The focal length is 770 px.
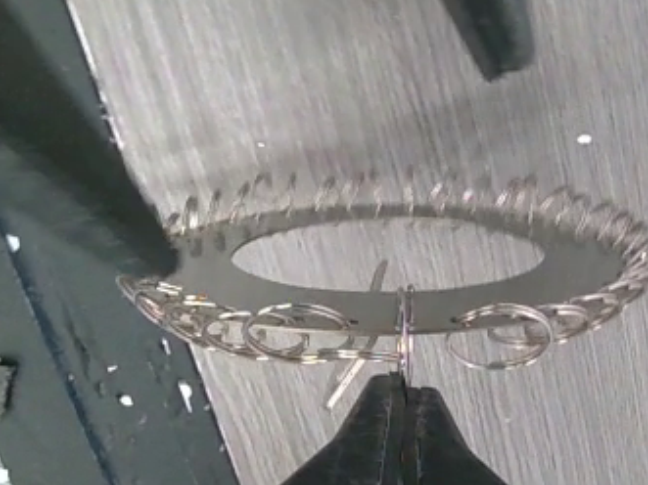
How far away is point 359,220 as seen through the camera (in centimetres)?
33.1

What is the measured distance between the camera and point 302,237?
1.103 ft

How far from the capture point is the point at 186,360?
357 mm

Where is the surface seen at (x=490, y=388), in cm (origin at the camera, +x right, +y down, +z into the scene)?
(7.7, 6.8, 34.7)

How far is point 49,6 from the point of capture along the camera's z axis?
32.1 cm

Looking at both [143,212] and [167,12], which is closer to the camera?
[143,212]

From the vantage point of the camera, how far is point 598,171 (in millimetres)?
316

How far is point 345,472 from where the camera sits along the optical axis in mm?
93

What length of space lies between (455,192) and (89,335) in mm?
176

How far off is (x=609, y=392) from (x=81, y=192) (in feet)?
0.969

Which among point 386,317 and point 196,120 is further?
point 196,120

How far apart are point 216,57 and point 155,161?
0.050 meters

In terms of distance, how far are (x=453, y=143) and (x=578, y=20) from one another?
0.227 ft

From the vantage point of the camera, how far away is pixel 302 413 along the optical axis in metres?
0.359

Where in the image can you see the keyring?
(590, 255)

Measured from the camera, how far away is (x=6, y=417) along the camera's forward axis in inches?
14.57

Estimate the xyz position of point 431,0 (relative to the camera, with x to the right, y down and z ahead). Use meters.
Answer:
(0.043, -0.094, 0.305)

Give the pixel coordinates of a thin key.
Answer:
(351, 370)

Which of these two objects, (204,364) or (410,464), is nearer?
(410,464)
